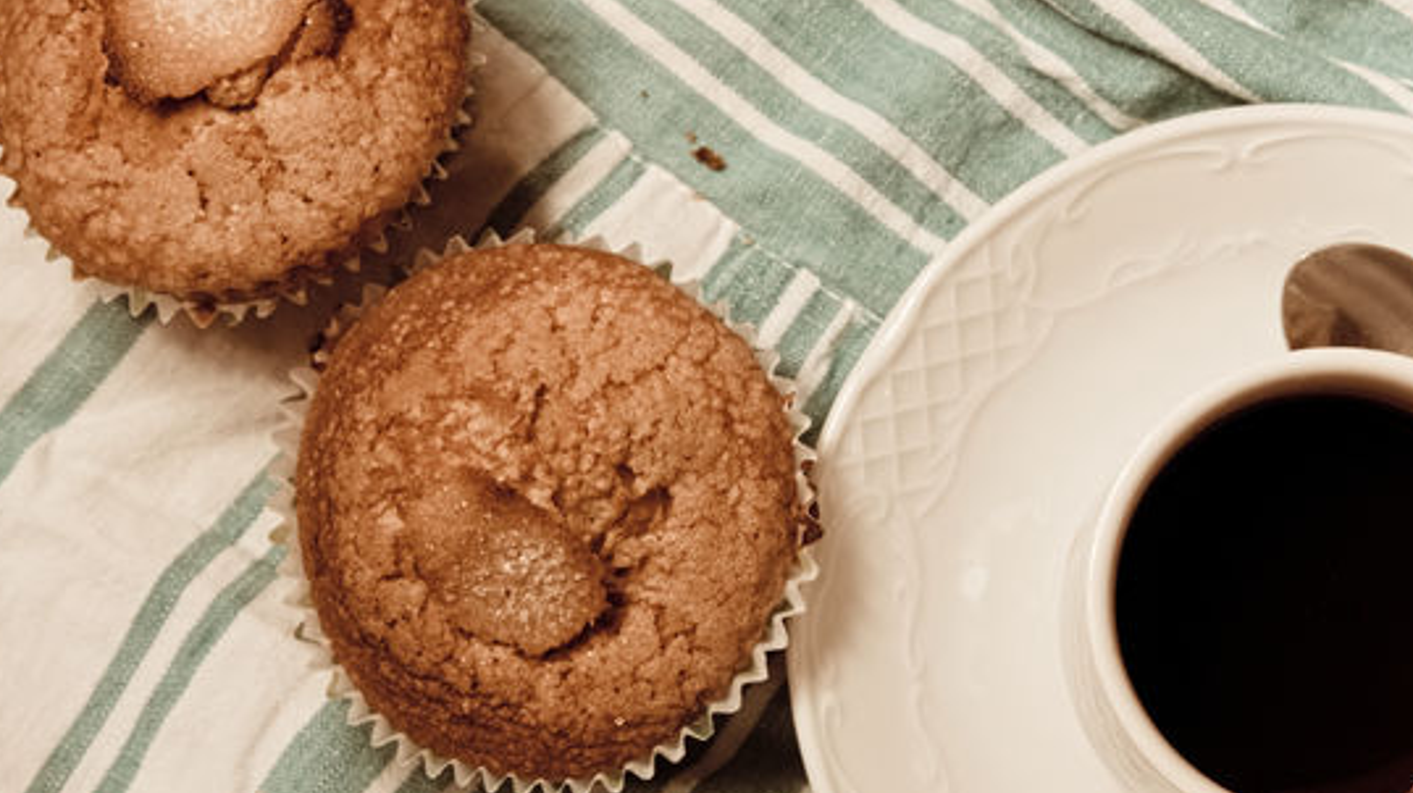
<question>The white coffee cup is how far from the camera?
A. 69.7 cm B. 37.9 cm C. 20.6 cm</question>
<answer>B.</answer>
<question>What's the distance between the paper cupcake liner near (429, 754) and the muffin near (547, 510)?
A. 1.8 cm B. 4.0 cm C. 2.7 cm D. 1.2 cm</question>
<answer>B.</answer>
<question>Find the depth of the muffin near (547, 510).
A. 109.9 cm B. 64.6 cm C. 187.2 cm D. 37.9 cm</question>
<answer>D.</answer>
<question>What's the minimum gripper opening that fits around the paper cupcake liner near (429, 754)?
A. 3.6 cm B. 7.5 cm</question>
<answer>B.</answer>
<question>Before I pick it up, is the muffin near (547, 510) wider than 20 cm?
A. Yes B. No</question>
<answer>B.</answer>
